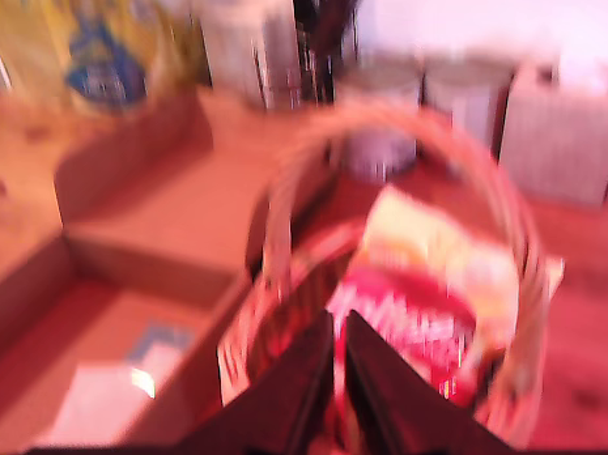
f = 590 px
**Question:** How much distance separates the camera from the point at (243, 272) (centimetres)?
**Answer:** 49

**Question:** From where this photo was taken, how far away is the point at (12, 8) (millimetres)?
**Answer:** 810

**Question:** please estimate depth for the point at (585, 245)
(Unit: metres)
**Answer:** 0.57

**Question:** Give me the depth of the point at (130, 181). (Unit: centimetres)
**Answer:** 63

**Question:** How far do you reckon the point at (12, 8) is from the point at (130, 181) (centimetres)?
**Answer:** 37

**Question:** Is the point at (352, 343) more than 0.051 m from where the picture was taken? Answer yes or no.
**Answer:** Yes.

